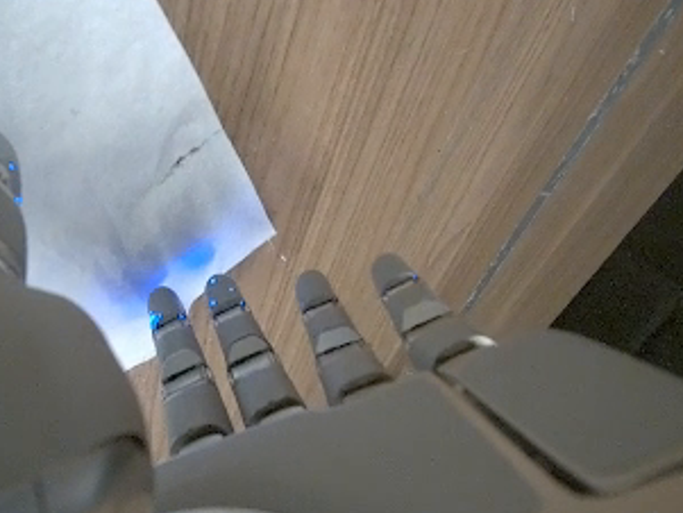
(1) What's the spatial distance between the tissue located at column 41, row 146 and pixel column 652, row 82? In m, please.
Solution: As the crow flies, the tissue located at column 41, row 146 to pixel column 652, row 82 is 0.413 m.
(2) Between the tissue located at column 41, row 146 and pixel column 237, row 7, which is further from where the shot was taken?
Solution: Looking at pixel column 237, row 7 and the tissue located at column 41, row 146, the one further back is pixel column 237, row 7.
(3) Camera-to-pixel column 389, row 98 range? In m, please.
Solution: The depth of pixel column 389, row 98 is 0.242 m.
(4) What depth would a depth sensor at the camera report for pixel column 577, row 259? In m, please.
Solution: From the viewpoint of this photo, pixel column 577, row 259 is 0.591 m away.
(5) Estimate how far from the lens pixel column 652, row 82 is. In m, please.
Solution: Along the camera's viewing axis, pixel column 652, row 82 is 0.421 m out.
